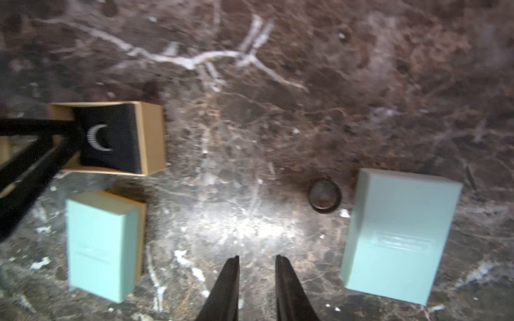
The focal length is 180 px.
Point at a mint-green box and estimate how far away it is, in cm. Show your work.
Position in the image: (404, 209)
Edge pixels: (385, 296), (412, 173)
Apparent span = √((412 − 385)² + (296 − 173)²) = 126 px
Real span ≈ 8.1 cm
Depth = focal length × real span ÷ apparent span = 180 × 8.1 ÷ 126 = 11.6 cm
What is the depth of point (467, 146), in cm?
11.5
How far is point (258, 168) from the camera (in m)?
0.141
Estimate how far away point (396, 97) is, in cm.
11.7
